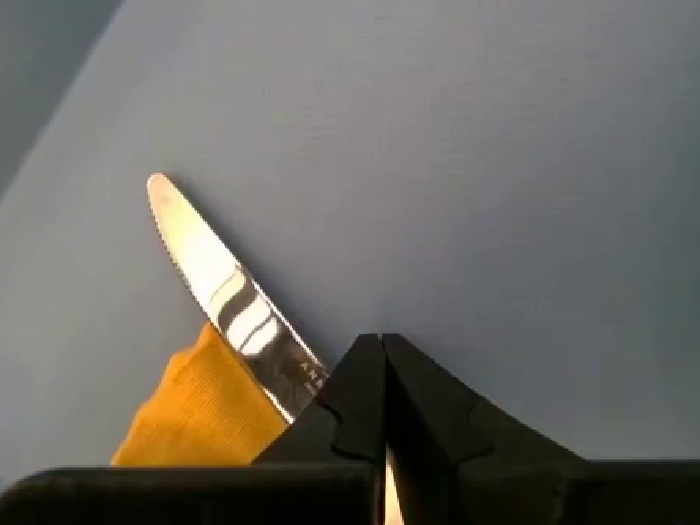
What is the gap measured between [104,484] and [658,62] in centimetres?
9.9

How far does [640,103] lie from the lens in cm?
8.8

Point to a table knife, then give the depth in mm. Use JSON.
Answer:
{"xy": [235, 308], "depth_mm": 128}

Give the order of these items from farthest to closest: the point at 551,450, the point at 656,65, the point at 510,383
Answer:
the point at 510,383 > the point at 656,65 > the point at 551,450

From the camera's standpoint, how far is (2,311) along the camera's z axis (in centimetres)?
15.7

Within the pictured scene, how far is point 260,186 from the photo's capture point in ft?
0.407

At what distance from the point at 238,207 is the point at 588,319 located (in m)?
0.082

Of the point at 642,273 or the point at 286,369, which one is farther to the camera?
the point at 286,369

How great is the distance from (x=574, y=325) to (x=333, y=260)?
0.054 metres

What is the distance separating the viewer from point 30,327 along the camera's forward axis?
0.156 m

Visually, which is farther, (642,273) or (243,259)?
(243,259)

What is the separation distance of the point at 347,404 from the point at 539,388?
48 mm

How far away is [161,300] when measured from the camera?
139 mm

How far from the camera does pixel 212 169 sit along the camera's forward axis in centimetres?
12.7

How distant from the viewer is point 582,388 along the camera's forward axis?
0.098 meters

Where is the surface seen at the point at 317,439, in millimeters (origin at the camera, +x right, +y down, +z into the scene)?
(-4, 22, 64)

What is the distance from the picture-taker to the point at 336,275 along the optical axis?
0.123 metres

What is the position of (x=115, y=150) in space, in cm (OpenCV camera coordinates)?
(-6.5, -3.1, 13.9)
